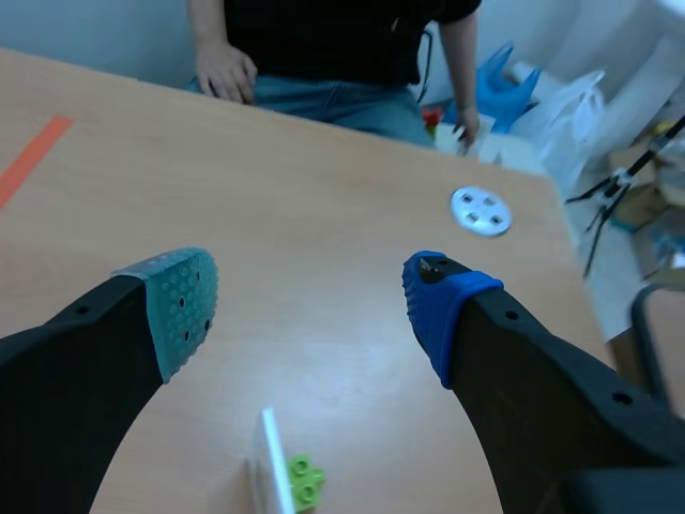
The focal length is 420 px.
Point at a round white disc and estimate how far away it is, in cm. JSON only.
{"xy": [482, 210], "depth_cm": 51.6}
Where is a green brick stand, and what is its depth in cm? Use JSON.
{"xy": [303, 480], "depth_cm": 27.6}
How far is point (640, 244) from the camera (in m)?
1.941
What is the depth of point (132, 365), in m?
0.102
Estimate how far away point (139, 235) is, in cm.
38.1
